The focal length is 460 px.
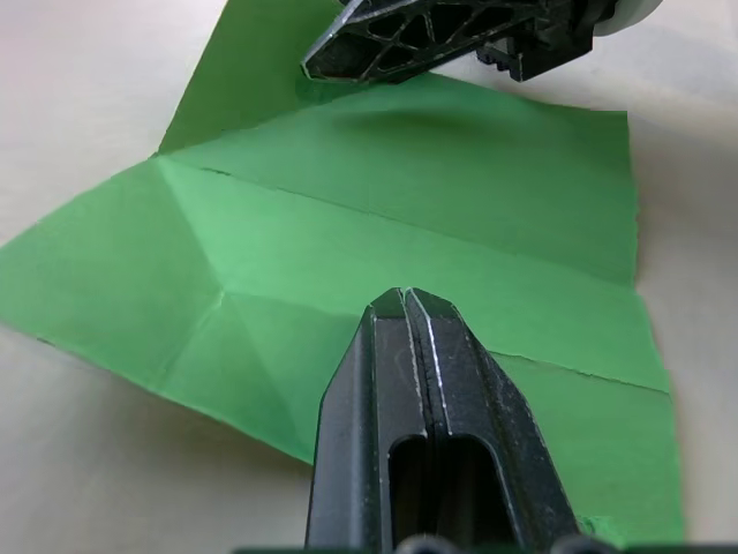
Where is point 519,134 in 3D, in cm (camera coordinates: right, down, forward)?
(4.8, -4.6, 14.6)

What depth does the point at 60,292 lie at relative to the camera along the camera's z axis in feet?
0.288

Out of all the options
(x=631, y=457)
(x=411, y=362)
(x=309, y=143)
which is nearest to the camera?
(x=411, y=362)

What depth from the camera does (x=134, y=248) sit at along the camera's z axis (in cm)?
9.9

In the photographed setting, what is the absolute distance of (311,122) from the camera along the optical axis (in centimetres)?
13.8

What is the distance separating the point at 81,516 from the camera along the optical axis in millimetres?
79

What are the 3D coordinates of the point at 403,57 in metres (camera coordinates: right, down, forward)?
(0.010, -0.066, 0.136)

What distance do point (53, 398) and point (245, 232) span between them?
5.2cm

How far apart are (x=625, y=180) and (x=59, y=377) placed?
0.163m

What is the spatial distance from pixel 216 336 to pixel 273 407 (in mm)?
19

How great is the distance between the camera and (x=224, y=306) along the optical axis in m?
0.095

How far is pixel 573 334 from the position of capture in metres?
0.105

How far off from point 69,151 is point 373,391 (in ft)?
0.385

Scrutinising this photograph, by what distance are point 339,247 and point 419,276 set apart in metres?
0.021

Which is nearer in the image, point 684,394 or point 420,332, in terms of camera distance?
point 420,332

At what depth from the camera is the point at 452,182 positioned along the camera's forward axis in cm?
13.2

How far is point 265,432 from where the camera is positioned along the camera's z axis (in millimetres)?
84

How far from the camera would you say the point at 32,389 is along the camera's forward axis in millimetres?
87

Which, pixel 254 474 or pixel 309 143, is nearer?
pixel 254 474

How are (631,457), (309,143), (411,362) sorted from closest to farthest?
1. (411,362)
2. (631,457)
3. (309,143)

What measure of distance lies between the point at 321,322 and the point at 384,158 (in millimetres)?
59

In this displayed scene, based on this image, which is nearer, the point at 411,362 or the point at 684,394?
the point at 411,362

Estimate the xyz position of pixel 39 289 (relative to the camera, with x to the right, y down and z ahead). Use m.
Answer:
(-0.064, 0.003, 0.087)
